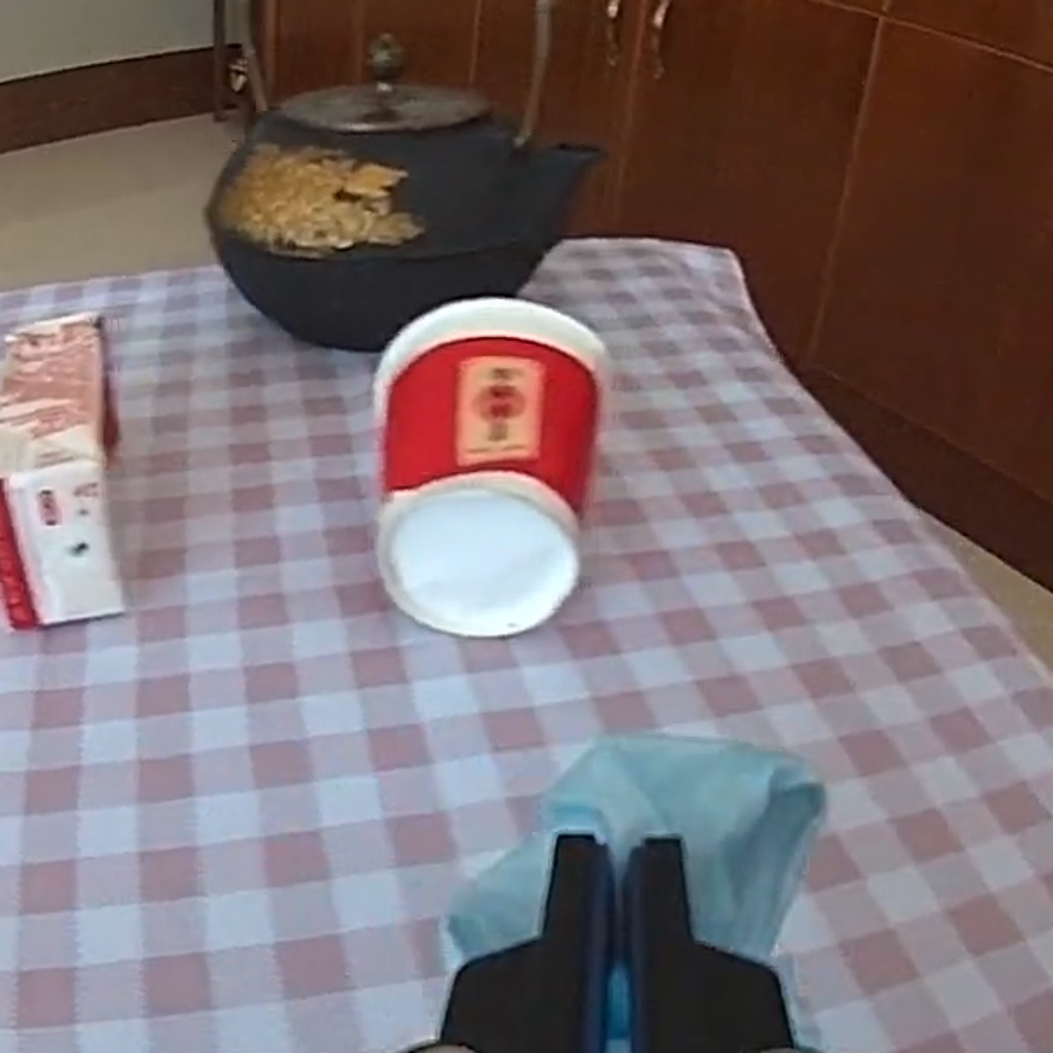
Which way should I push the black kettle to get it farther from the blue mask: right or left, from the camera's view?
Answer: Left.
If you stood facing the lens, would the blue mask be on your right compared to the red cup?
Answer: No.
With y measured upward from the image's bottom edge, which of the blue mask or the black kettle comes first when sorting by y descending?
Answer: The black kettle.
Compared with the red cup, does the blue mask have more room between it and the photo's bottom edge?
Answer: No.
